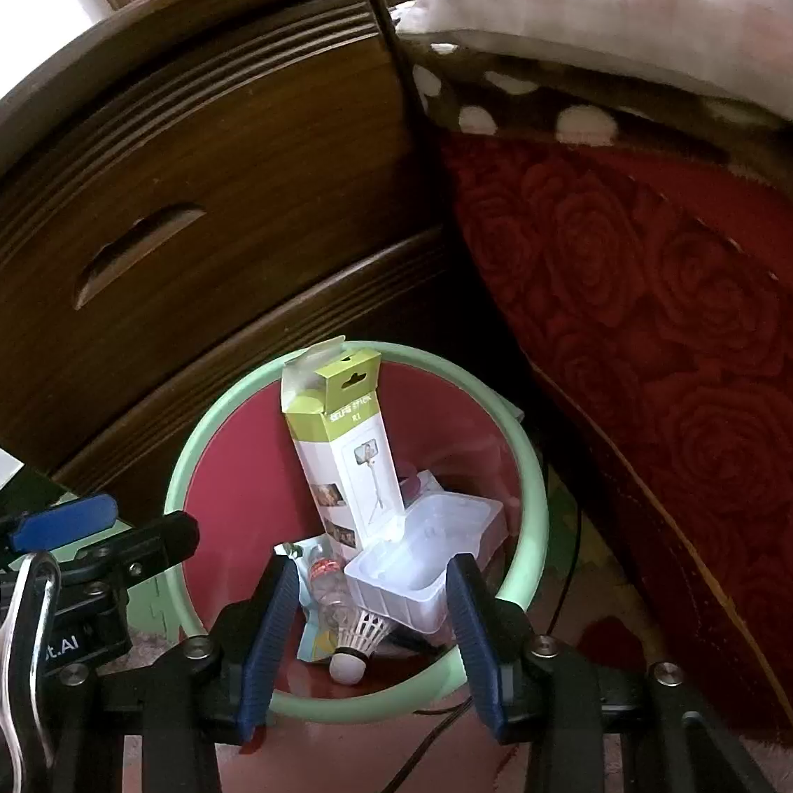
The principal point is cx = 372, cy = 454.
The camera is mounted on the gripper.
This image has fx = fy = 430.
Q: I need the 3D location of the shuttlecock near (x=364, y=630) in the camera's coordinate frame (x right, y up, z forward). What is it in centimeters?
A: (-0.8, -13.5, 30.7)
